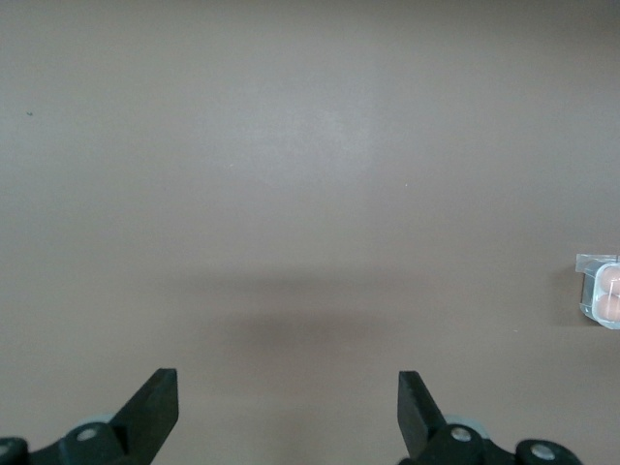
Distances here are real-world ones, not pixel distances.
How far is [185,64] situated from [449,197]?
0.46 metres

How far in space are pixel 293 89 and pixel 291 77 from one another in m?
0.02

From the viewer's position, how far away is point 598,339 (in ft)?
2.06

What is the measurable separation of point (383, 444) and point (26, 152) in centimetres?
74.5

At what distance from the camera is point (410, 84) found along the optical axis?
0.57 meters

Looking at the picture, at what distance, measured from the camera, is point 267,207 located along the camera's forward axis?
59.1 centimetres

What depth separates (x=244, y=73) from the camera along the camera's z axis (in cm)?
56.7

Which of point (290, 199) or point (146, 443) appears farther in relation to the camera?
point (290, 199)

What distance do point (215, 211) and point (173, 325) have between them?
200 mm

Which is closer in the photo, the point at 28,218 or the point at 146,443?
the point at 146,443

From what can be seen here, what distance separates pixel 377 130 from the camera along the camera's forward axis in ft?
1.91

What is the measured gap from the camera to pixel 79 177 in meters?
0.58

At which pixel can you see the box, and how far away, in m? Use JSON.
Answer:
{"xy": [603, 289], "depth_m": 0.584}

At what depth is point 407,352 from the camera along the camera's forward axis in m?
0.62

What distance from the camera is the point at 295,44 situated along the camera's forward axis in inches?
22.19

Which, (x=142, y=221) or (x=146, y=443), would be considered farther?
(x=142, y=221)

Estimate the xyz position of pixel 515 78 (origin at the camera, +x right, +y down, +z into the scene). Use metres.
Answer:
(0.314, -0.245, 0.577)

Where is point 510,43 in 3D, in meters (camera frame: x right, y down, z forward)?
(0.302, -0.297, 0.571)
